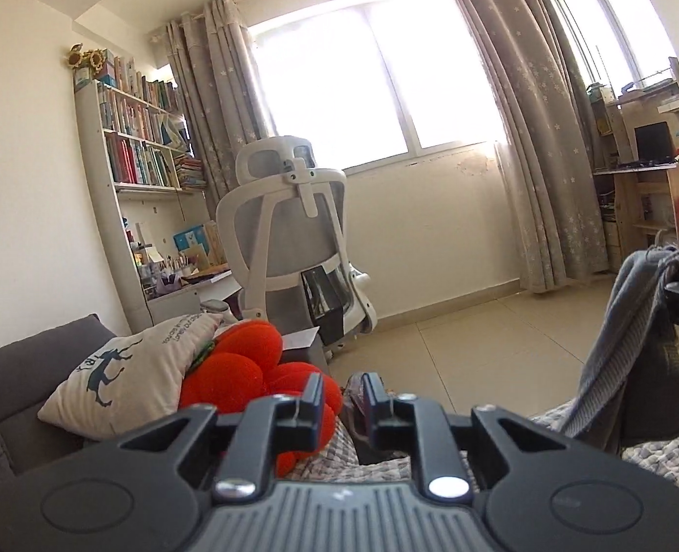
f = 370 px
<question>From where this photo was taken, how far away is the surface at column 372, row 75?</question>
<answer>2.20 m</answer>
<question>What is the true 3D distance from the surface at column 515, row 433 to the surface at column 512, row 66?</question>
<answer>2.51 m</answer>
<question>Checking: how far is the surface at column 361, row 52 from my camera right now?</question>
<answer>2.17 m</answer>
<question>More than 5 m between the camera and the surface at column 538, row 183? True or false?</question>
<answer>false</answer>
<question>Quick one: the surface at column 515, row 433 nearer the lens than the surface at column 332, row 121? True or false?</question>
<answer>true</answer>
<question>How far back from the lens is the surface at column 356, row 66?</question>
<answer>2.20 m</answer>
